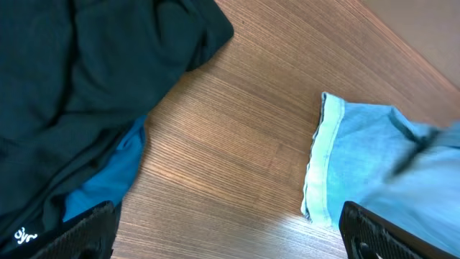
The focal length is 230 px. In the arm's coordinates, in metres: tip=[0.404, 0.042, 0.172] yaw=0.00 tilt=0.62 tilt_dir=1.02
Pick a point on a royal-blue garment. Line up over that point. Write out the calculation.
Royal-blue garment: at (108, 186)
Spot straight below the gripper: (172, 168)
Offset right in the image ≈ -0.063 m
Offset up in the image ≈ -0.012 m
Image right, in the arm's axes = (cos(yaw), sin(yaw)) = (cos(0.00), sin(0.00)) = (1.000, 0.000)
Image up, in the arm's axes = (-sin(yaw), cos(yaw)) = (0.000, 1.000)
Move = offset right × image right + offset up × image up = -0.063 × (1.000, 0.000) + (-0.012) × (0.000, 1.000) = (-0.063, -0.012) m
Goal = tip + move = (0.404, 0.042) + (-0.063, -0.012) = (0.341, 0.030) m
Distance to move = √((-0.063)² + (-0.012)²) = 0.064 m
Lined up already (within 0.02 m)? 0.064 ≥ 0.02, so no
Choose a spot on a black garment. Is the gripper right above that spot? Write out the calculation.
Black garment: at (98, 55)
Spot straight below the gripper: (172, 168)
Offset right in the image ≈ -0.069 m
Offset up in the image ≈ 0.097 m
Image right, in the arm's axes = (cos(yaw), sin(yaw)) = (cos(0.00), sin(0.00)) = (1.000, 0.000)
Image up, in the arm's axes = (-sin(yaw), cos(yaw)) = (0.000, 1.000)
Move = offset right × image right + offset up × image up = -0.069 × (1.000, 0.000) + 0.097 × (0.000, 1.000) = (-0.069, 0.097) m
Goal = tip + move = (0.404, 0.042) + (-0.069, 0.097) = (0.335, 0.139) m
Distance to move = √((-0.069)² + 0.097²) = 0.119 m
Lined up (within 0.02 m)? 0.119 ≥ 0.02, so no
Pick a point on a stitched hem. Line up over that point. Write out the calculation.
Stitched hem: at (313, 208)
Spot straight below the gripper: (172, 168)
Offset right in the image ≈ 0.199 m
Offset up in the image ≈ -0.062 m
Image right, in the arm's axes = (cos(yaw), sin(yaw)) = (cos(0.00), sin(0.00)) = (1.000, 0.000)
Image up, in the arm's axes = (-sin(yaw), cos(yaw)) = (0.000, 1.000)
Move = offset right × image right + offset up × image up = 0.199 × (1.000, 0.000) + (-0.062) × (0.000, 1.000) = (0.199, -0.062) m
Goal = tip + move = (0.404, 0.042) + (0.199, -0.062) = (0.603, -0.020) m
Distance to move = √(0.199² + (-0.062)²) = 0.208 m
Lined up already (within 0.02 m)? 0.208 ≥ 0.02, so no
